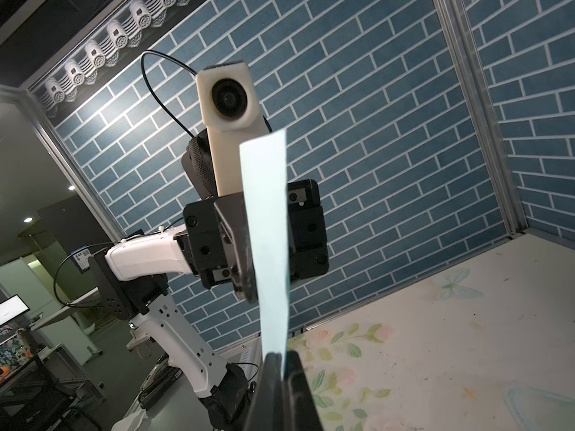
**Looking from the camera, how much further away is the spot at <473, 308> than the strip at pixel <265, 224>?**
By about 42.9 centimeters.

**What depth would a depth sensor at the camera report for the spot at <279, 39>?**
I'd say 57.8 centimeters.

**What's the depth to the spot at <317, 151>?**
Approximately 64.2 centimeters.

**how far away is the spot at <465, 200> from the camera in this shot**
About 67.6 centimeters.

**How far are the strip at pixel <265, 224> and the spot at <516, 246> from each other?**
I'd say 75.1 centimeters.

